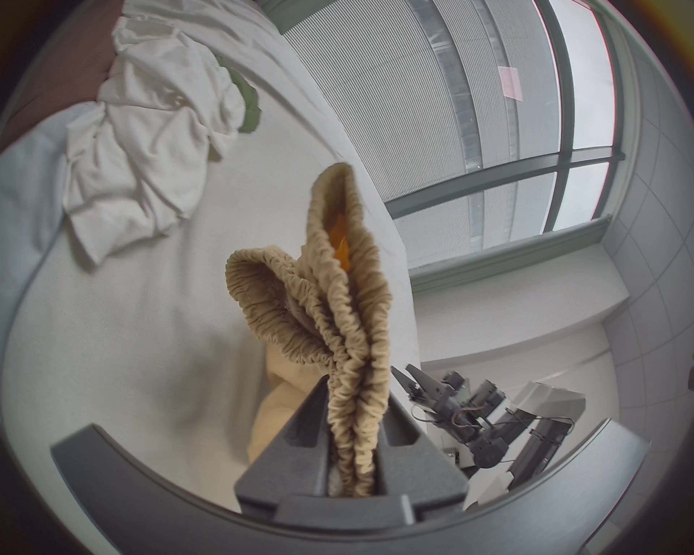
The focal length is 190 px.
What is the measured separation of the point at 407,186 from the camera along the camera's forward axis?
4.204ft

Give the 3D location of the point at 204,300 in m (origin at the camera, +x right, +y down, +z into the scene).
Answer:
(-0.130, 0.021, 0.144)

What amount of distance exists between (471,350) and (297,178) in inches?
78.88

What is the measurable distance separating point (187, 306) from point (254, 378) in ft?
0.32

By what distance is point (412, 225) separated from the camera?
1.46 m

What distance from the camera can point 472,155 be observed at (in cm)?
100.9

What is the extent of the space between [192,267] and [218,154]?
0.464ft

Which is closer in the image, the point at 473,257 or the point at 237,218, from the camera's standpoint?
the point at 237,218

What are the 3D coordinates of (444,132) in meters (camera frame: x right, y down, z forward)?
(0.627, -0.929, 0.916)

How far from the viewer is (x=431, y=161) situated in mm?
1103

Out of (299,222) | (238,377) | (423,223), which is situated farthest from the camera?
(423,223)

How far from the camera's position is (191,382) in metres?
0.11

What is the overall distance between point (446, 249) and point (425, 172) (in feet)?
2.55

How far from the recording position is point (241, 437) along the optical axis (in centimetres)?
12.9

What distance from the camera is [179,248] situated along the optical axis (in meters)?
0.13

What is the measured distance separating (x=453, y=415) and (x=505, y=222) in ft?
5.87

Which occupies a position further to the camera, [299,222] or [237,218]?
[299,222]

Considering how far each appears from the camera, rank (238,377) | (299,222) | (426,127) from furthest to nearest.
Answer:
(426,127) → (299,222) → (238,377)

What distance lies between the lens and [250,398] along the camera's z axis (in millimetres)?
155

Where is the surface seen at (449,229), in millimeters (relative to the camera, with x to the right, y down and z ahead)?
(889, -409, 1456)

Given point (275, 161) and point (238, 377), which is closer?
point (238, 377)

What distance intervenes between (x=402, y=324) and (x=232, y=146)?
0.79 metres

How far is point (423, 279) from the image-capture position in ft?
5.93
